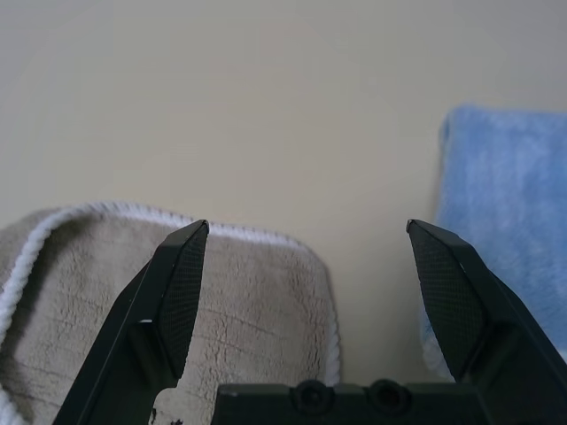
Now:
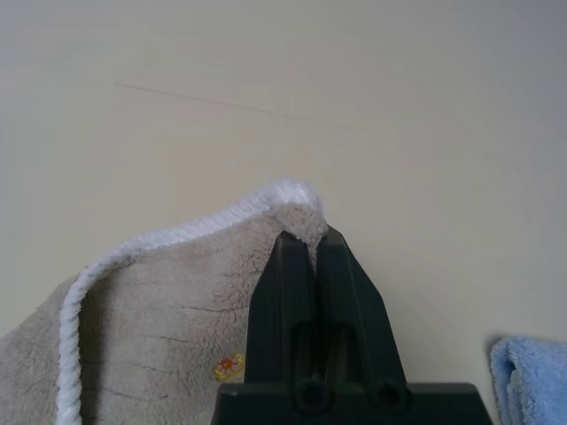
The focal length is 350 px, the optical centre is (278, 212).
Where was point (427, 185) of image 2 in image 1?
[391, 16]
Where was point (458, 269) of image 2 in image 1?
[411, 81]
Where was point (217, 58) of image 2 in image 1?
out of view
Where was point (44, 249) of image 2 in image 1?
[72, 76]
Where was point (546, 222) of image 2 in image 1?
[511, 40]
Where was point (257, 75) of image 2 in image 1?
out of view
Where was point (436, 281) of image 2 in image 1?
[388, 90]
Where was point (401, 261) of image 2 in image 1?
[357, 76]
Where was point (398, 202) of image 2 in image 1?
[360, 31]
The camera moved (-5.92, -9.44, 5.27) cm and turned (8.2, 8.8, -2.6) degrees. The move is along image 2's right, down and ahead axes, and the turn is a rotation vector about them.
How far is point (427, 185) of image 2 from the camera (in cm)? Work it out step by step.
In image 1: (391, 16)
Lens distortion: small
Corrected for the turn = (391, 16) rotated by (-8.2, -8.8, 2.6) degrees = (336, 87)
Shift in y = 87 - 185 = -98 px
Pixels from centre = 87 - 212 = -125 px
Depth = (focal length × move down - pixels from centre × move ahead) / shift = (350 × (-9.44) - (-125) × 5.27) / (-98) = (-3304 - (-658.75)) / (-98) = -2645.25 / (-98) = 27.0 cm
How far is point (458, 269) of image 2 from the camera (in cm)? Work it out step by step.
In image 1: (411, 81)
Lens distortion: small
Corrected for the turn = (411, 81) rotated by (-8.2, -8.8, 2.6) degrees = (353, 144)
Shift in y = 144 - 269 = -125 px
Pixels from centre = 144 - 212 = -68 px
Depth = (focal length × move down - pixels from centre × move ahead) / shift = (350 × (-9.44) - (-68) × 5.27) / (-125) = (-3304 - (-358.36)) / (-125) = -2945.64 / (-125) = 23.6 cm
